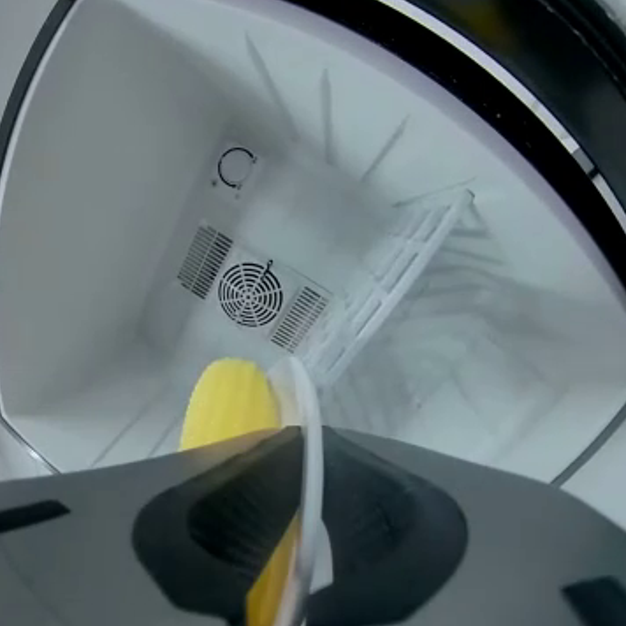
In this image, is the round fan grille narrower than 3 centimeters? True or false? false
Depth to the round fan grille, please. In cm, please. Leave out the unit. 32.1
